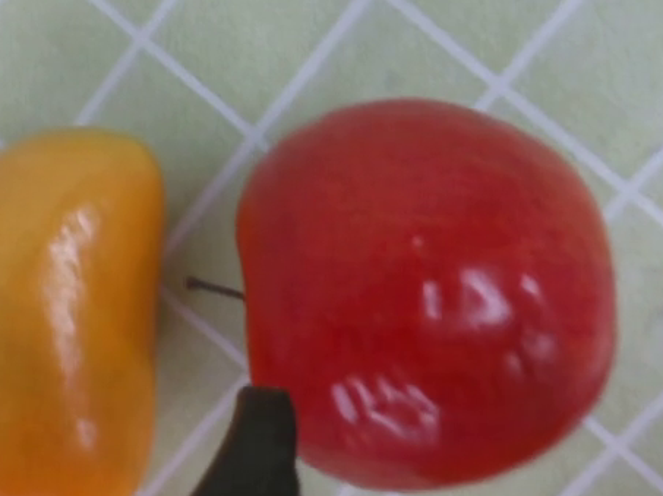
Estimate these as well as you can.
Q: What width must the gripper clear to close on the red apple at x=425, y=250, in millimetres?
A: 70 mm, roughly.
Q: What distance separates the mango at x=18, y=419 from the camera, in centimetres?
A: Close to 20.4 cm.
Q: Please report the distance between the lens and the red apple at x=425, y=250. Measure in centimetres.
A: That's 15.7 cm.
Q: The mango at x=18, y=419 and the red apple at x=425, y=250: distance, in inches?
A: Around 4.1 in, point to point.
